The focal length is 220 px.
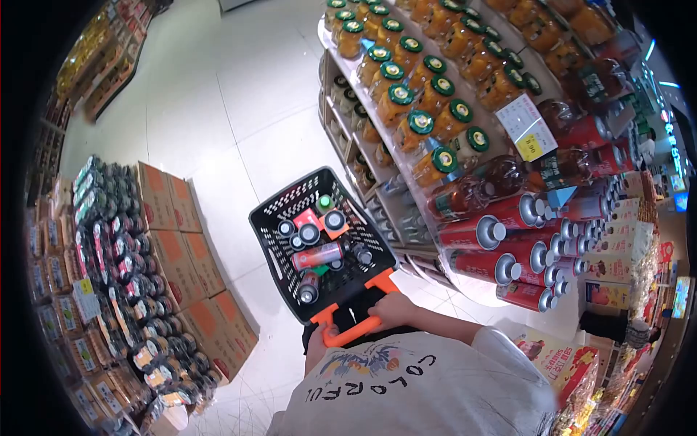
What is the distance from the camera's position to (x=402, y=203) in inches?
35.43

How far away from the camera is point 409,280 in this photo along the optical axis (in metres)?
1.294

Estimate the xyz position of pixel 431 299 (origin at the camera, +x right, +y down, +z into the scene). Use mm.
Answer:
(439, 488, 1380)

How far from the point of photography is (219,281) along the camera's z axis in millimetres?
1121

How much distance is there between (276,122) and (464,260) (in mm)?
1393

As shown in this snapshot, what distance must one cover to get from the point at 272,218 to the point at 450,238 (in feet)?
2.517

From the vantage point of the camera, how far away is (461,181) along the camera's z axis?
486 millimetres

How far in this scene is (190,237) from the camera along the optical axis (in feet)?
3.347

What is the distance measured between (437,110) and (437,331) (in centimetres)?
55.0

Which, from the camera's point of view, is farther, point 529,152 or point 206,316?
point 206,316

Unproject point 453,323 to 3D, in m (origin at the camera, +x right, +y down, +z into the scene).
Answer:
(0.183, 0.202, 0.404)

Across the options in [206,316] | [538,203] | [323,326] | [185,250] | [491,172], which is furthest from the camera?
[185,250]

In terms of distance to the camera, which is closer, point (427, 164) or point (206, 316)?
point (427, 164)

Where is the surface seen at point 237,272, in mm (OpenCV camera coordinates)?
(-847, 309, 1282)

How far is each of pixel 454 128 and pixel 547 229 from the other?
1.303ft

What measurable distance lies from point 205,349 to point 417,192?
3.408ft

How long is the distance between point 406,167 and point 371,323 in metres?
0.425

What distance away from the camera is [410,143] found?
1.901 ft

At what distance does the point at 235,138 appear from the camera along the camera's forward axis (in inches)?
50.38

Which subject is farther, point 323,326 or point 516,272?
point 323,326

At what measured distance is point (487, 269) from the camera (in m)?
0.476

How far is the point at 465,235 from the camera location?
1.721ft

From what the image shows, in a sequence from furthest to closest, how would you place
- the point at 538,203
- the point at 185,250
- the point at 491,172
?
1. the point at 185,250
2. the point at 491,172
3. the point at 538,203
